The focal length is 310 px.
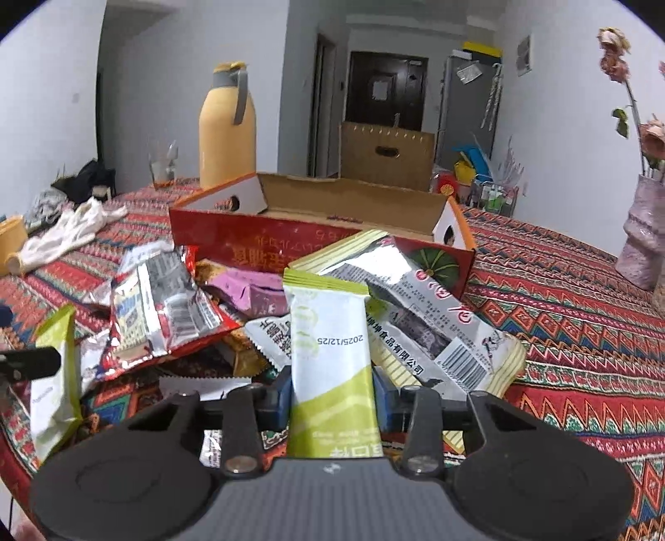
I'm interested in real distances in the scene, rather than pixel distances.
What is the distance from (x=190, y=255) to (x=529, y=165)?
2008 millimetres

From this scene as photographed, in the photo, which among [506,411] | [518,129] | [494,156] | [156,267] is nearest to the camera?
[506,411]

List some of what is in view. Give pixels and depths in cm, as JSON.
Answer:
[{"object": "open red cardboard box", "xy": [290, 241], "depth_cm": 28.8}]

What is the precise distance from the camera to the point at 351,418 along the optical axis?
11.4cm

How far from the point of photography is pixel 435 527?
38mm

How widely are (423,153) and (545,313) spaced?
40.65 inches

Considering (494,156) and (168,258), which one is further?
(494,156)

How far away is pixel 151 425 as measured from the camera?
0.227ft

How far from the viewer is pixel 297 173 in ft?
10.61

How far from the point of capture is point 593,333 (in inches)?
10.85

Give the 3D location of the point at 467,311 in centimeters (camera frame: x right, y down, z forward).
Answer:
(8.7, 0.7, 18.9)

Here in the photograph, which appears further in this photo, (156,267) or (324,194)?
(324,194)

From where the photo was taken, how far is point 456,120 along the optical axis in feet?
8.02

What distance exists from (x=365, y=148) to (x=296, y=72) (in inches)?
86.16

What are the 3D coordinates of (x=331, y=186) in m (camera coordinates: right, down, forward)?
(-0.003, -0.182, 0.473)

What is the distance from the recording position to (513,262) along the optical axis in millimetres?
423

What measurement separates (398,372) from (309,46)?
11.905 ft

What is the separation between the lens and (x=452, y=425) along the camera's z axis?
85 millimetres
